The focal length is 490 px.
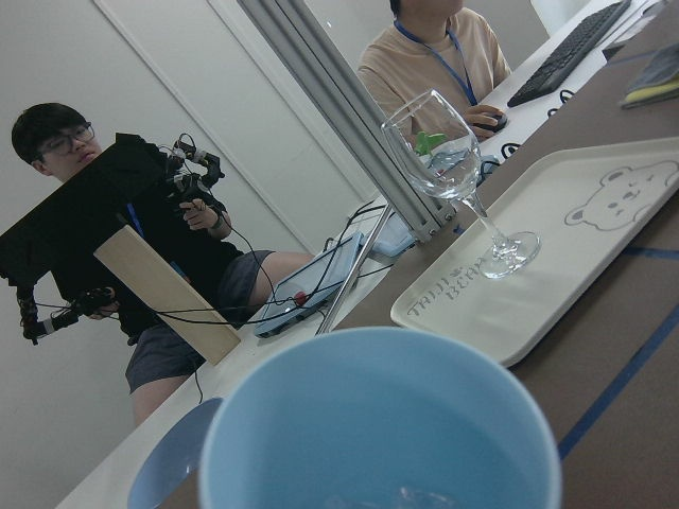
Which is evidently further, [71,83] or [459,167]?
[71,83]

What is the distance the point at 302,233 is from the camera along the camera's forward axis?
264.9cm

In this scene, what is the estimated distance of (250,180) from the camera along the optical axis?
2524mm

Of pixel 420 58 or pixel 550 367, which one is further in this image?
pixel 420 58

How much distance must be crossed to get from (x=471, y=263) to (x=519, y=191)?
0.431 ft

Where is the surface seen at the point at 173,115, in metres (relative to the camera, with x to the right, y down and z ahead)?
(-0.796, -0.682, 2.360)

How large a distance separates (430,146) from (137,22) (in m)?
2.291

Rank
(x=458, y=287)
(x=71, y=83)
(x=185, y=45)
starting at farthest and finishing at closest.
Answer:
(x=185, y=45), (x=71, y=83), (x=458, y=287)

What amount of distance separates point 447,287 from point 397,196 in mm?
166

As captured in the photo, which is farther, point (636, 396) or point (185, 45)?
point (185, 45)

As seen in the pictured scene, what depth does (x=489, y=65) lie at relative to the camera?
161.8 cm

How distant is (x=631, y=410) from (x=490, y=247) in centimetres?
28.8

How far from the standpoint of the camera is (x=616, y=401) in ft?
1.044

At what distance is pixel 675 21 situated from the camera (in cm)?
72.8

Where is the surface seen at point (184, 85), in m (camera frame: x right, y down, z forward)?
(-0.748, -0.826, 2.366)

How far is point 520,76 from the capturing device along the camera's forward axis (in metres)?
1.486

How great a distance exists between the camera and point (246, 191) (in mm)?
2529

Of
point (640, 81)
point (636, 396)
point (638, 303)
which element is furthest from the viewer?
point (640, 81)

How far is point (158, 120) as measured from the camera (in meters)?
2.338

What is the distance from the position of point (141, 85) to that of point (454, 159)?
2.215 metres

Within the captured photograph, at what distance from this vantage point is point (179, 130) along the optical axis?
2378mm

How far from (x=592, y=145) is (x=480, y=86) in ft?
3.570

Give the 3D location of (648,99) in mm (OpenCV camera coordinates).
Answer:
(371, -191, 591)
